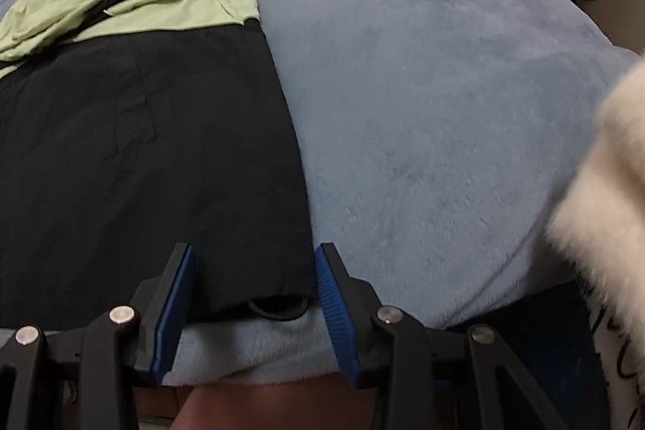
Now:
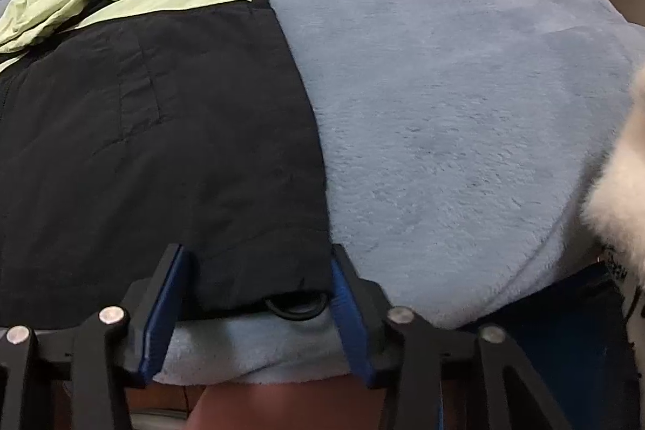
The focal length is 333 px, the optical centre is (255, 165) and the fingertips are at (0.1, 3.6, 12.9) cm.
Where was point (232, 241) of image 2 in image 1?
[221, 251]
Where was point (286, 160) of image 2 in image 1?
[270, 179]
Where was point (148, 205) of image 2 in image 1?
[143, 217]
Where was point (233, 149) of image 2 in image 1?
[222, 167]
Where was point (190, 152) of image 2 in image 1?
[182, 169]
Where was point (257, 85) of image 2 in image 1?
[246, 107]
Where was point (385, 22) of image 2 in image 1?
[371, 47]
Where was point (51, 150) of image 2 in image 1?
[51, 161]
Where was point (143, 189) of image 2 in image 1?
[138, 202]
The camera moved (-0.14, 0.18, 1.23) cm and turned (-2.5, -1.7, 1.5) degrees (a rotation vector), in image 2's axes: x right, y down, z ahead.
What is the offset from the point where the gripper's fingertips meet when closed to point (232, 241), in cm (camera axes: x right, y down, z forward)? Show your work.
Match in image 1: (221, 251)
Lens distortion: small
With the camera's turn undone = (221, 251) rotated by (2.5, 1.7, -1.5) degrees = (233, 236)
Parallax in y = 236 - 241 = -5 px, too small to triangulate
Depth ≈ 12.1 cm
Right of the camera = (x - centre x) * depth / focal length = (232 - 255) * 12.1 / 333 = -0.8 cm
Down from the camera = (y - centre y) * depth / focal length = (241 - 165) * 12.1 / 333 = 2.8 cm
From the fingertips = (right, down, depth) - fingertips = (-0.8, 2.8, 12.1) - (0.1, 3.6, 12.9) = (-0.9, -0.8, -0.8) cm
Would the fingertips close on that exact spot? maybe
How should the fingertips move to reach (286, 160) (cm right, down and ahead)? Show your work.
Match in image 1: (270, 179)
Lens distortion: small
With the camera's turn undone = (270, 179) rotated by (2.5, 1.7, -1.5) degrees = (280, 164)
Parallax in x = 280 - 286 = -6 px, too small to triangulate
Depth ≈ 13.9 cm
Right of the camera = (x - centre x) * depth / focal length = (286 - 255) * 13.9 / 333 = 1.3 cm
Down from the camera = (y - centre y) * depth / focal length = (160 - 165) * 13.9 / 333 = -0.2 cm
From the fingertips = (right, down, depth) - fingertips = (1.3, -0.2, 13.9) - (0.1, 3.6, 12.9) = (1.2, -3.8, 1.0) cm
Would the fingertips close on that exact spot? no
